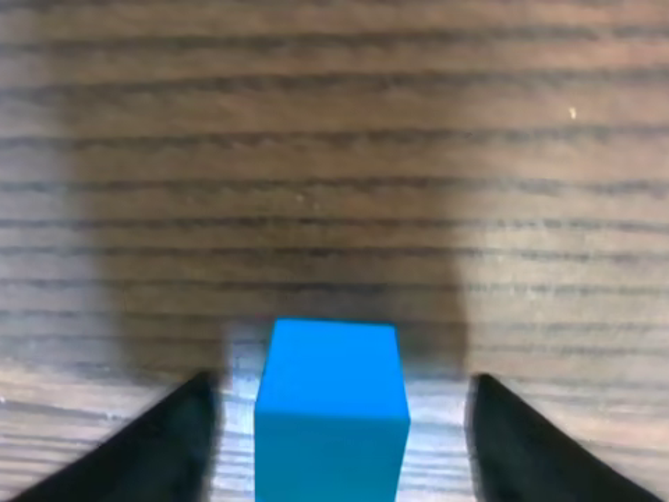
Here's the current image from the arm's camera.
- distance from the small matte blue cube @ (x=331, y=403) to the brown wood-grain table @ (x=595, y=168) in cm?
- 6.8 cm
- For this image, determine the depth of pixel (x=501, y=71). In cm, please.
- 8.2 cm
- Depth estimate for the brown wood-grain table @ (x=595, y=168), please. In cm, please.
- 8.9 cm
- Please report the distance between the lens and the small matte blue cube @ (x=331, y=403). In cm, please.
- 7.9 cm
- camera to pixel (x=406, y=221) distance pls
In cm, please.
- 9.4 cm
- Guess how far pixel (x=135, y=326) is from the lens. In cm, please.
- 10.4 cm
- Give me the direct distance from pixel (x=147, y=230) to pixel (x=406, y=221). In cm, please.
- 5.3 cm
